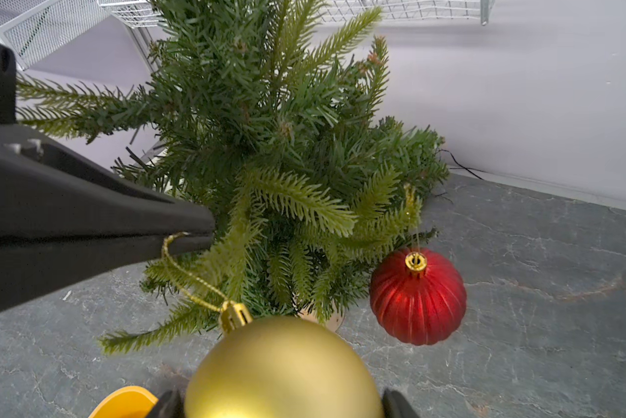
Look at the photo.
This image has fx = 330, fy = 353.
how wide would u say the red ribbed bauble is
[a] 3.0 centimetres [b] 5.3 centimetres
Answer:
b
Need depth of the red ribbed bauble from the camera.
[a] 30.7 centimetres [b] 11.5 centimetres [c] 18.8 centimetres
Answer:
c
